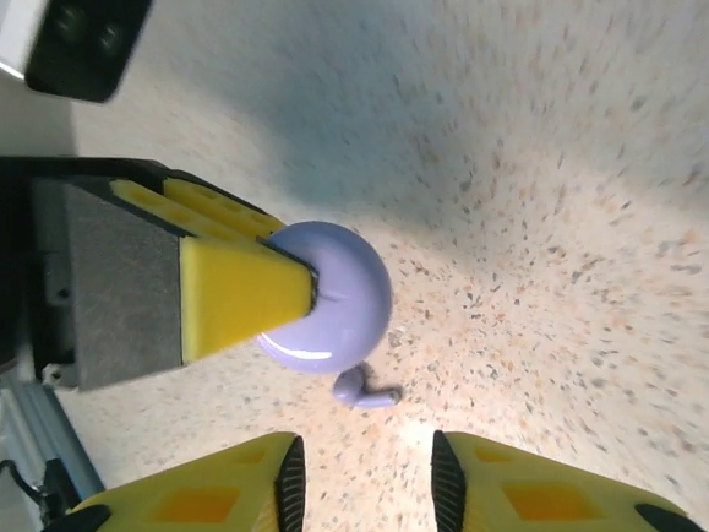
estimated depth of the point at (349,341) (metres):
0.144
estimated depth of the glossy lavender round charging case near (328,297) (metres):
0.143
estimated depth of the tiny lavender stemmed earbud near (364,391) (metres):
0.220
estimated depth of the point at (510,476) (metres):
0.068
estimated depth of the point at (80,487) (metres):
0.451
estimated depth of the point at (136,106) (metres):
0.376
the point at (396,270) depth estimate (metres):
0.210
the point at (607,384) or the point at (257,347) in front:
point at (607,384)
